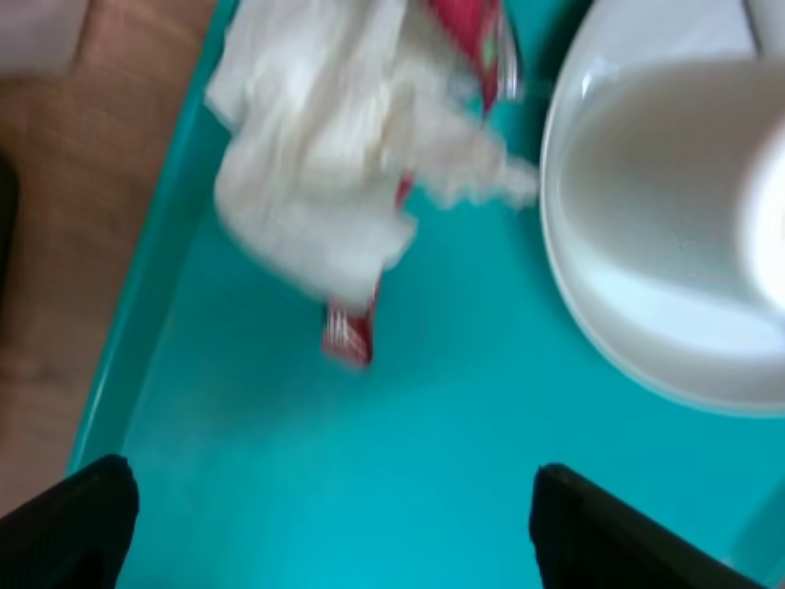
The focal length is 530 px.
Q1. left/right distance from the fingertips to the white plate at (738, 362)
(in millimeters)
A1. Right by 158 millimeters.

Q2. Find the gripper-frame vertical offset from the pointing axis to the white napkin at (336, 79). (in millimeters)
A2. Up by 63 millimeters.

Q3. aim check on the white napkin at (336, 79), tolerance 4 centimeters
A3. No.

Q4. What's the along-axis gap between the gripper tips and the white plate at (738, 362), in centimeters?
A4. 10.3 centimeters.

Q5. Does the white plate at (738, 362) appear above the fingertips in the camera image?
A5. Yes.

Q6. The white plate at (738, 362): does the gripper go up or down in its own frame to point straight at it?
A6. Down.

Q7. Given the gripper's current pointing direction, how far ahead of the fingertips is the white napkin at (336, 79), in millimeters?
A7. 72 millimeters.

